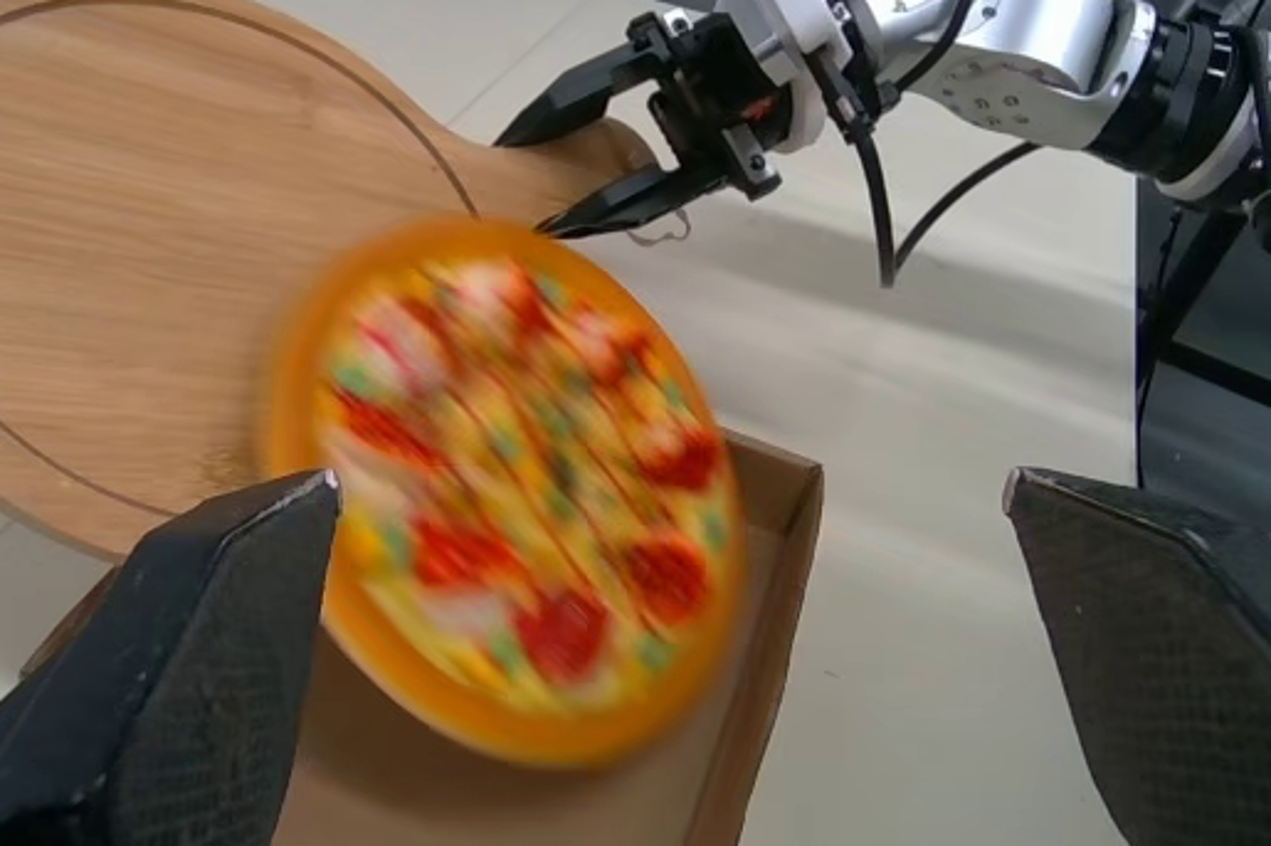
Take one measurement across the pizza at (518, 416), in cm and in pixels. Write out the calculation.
Actual span ≈ 14.4 cm
Edges: (499, 254), (554, 712)
Span in pixels = √((554 - 499)² + (712 - 254)²) = 461 px
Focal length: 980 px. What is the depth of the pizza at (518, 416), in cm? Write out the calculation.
Distance from the camera = focal length × actual span / span in pixels = 980 × 14.4 / 461 = 30.6 cm
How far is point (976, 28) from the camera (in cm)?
35.4
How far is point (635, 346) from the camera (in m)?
0.334
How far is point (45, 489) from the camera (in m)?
0.222
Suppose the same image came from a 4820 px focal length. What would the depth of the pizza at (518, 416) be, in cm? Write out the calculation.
Distance from the camera = focal length × actual span / span in pixels = 4820 × 14.4 / 461 = 150.6 cm
